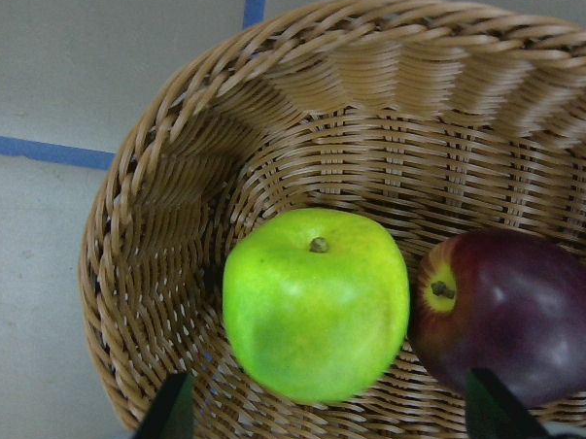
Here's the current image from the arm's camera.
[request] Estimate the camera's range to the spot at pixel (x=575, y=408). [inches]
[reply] 9.5 inches
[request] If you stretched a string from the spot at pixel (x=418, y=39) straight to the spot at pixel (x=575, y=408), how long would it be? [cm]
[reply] 21.4 centimetres
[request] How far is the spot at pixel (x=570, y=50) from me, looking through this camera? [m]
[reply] 0.165 metres
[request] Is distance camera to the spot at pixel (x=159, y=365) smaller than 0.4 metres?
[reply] yes
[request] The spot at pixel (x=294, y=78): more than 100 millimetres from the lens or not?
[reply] yes
